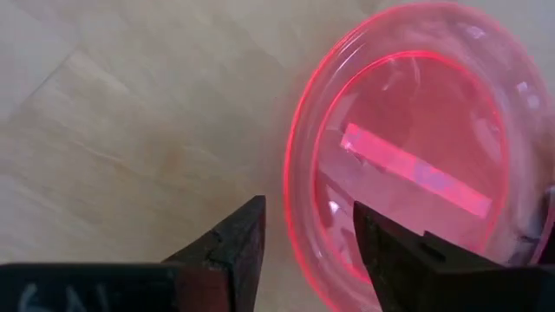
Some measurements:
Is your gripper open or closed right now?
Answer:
It's open.
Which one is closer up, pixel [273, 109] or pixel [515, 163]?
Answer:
pixel [273, 109]
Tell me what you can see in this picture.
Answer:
My dark gripper fingers are over the edge of a translucent pink, round dish or lid on a pale wood-look surface.
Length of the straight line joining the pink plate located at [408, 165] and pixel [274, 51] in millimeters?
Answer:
83
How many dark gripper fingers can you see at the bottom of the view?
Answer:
I can see two gripper fingers.
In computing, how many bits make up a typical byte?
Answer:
Eight bits.
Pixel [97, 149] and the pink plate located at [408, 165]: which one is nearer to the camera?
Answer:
pixel [97, 149]
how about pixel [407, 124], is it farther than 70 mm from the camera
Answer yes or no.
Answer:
Yes
